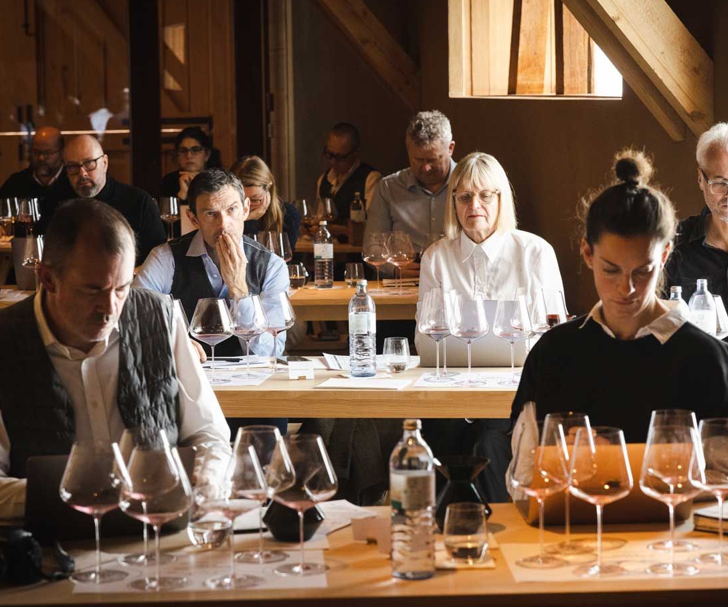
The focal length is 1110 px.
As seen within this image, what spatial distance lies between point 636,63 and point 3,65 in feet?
25.0

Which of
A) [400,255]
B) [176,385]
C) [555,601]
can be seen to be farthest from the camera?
[400,255]

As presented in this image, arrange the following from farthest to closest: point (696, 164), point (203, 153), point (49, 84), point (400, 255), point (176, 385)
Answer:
point (49, 84), point (203, 153), point (400, 255), point (696, 164), point (176, 385)

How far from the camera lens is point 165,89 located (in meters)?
10.3

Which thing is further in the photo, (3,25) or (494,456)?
(3,25)

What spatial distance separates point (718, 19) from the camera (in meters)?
4.27

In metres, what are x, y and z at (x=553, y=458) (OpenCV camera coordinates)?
(0.29, 0.24, 1.72)

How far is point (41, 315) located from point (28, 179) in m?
5.61

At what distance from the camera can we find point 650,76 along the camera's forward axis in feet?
14.5

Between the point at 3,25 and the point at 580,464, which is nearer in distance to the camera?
the point at 580,464

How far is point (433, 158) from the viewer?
5.87 metres

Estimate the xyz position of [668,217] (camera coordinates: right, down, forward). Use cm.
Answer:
(63, -18, 227)

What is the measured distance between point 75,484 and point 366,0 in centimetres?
987

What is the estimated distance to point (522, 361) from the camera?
345 cm

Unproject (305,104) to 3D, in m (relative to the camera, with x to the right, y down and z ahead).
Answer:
(-0.57, -1.94, 10.84)

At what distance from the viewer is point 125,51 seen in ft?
34.4

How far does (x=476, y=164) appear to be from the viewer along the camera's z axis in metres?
4.13

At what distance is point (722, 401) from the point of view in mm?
2170

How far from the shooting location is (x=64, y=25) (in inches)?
413

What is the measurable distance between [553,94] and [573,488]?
15.0 ft

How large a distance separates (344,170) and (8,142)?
4.15 metres

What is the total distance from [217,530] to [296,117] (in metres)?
9.20

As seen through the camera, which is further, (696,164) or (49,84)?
(49,84)
